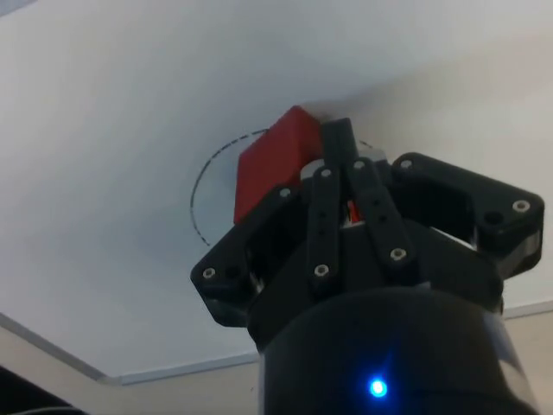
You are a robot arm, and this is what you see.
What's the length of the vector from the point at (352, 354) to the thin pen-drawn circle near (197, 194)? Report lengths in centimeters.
22.7 cm
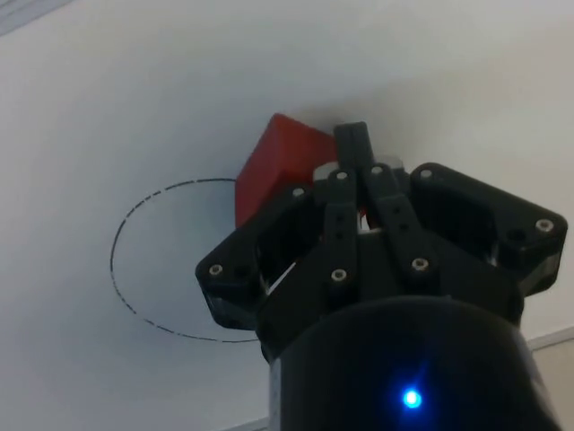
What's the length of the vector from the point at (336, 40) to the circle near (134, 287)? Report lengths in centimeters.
19.8 cm
